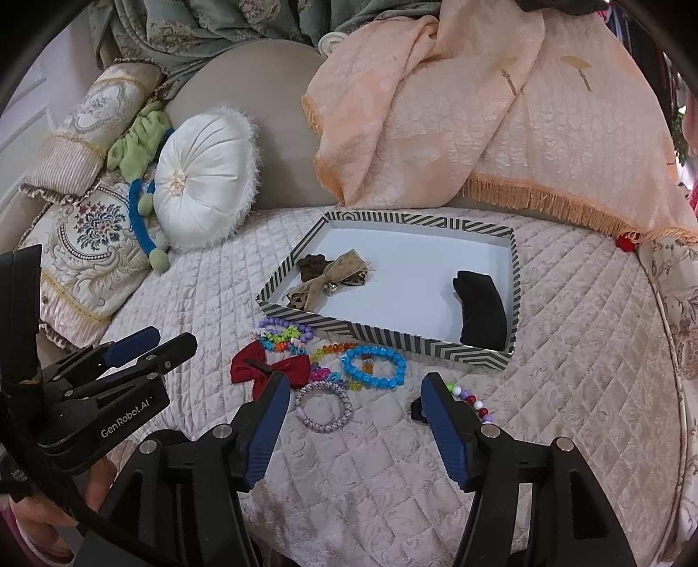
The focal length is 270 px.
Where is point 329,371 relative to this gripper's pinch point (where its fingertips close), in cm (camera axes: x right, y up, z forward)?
(-2.5, -3.3, 16.6)

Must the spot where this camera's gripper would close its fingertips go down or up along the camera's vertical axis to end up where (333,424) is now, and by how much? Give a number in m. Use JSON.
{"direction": "down", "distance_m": 0.078}

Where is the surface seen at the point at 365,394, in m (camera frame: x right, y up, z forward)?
(0.015, -0.089, 0.272)

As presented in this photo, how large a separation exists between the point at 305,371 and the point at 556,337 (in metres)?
0.305

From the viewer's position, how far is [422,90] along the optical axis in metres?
0.355

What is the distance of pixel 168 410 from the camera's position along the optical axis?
31.0cm

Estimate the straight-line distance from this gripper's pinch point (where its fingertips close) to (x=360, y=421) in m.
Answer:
0.144

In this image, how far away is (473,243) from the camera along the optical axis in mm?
387

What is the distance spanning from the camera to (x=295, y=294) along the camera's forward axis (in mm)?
347

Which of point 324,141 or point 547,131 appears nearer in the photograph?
point 547,131

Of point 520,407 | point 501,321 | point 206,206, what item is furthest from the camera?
point 206,206

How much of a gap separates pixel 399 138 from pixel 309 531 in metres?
0.587

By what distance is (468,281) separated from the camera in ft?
0.995

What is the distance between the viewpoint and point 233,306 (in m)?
0.420

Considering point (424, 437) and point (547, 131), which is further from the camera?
point (547, 131)

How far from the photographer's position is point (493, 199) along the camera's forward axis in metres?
0.408

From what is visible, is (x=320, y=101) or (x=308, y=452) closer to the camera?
(x=308, y=452)

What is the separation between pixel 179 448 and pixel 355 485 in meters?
0.194

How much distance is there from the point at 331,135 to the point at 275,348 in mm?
398

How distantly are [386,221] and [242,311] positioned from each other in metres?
0.280

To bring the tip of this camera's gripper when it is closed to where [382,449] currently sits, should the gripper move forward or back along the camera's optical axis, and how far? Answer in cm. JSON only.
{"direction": "forward", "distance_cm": 9.9}

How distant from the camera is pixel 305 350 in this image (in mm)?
317

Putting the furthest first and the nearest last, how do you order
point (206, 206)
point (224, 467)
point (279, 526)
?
point (206, 206) → point (279, 526) → point (224, 467)

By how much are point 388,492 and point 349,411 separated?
90 millimetres

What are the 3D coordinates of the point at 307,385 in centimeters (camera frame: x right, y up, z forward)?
(-4.7, -8.2, 28.1)

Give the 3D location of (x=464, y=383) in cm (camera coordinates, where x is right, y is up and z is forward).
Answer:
(11.7, -7.7, 25.5)

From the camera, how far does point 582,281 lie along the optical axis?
291mm
